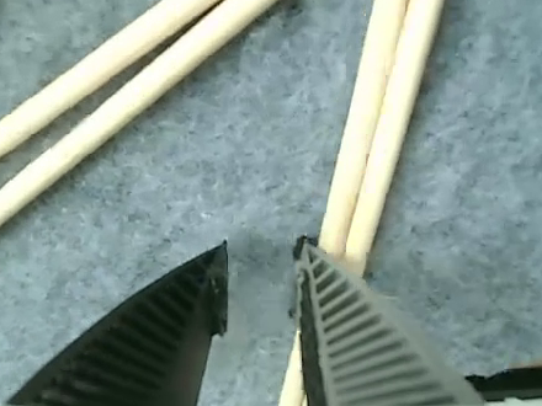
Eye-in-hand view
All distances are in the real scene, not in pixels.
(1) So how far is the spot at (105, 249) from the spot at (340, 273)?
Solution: 52 mm.
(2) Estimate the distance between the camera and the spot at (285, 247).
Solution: 125 mm.
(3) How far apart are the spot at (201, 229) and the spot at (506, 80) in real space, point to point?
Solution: 68 mm.
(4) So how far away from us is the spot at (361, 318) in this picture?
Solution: 102 mm.
